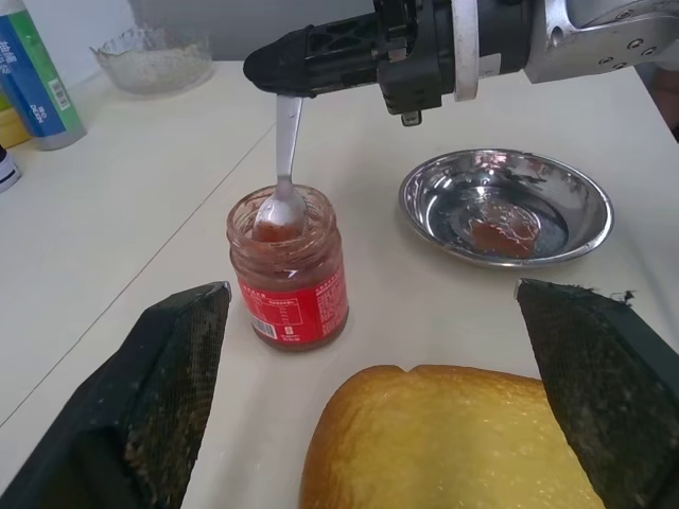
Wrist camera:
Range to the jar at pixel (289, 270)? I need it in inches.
~8.0 in
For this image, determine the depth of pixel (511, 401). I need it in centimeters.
~18.4 cm
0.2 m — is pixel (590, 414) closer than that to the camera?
yep
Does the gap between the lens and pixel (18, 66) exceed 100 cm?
nope
